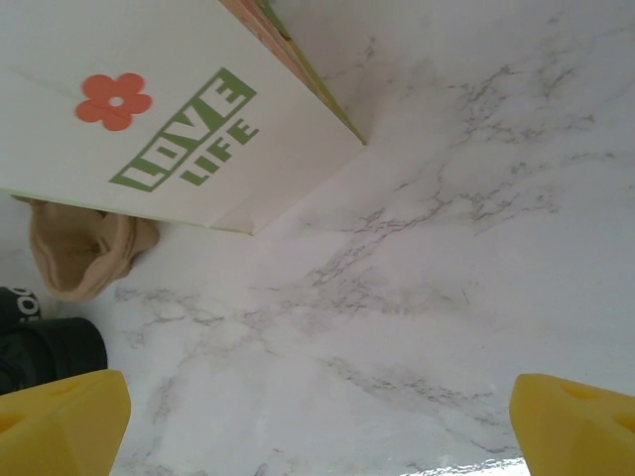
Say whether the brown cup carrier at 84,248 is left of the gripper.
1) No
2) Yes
2

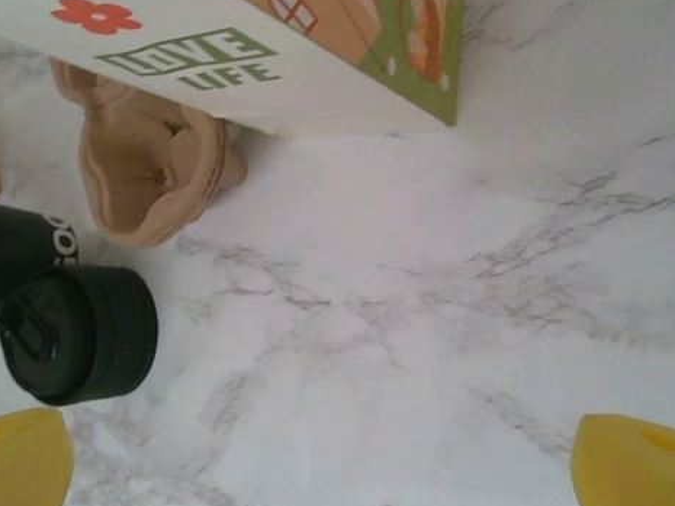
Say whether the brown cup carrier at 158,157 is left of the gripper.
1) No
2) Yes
2

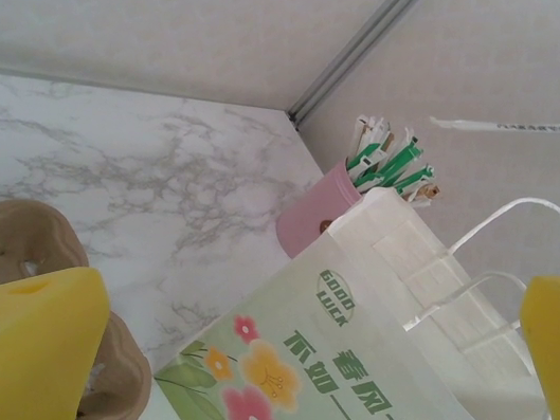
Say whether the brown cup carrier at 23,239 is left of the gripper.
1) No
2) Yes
2

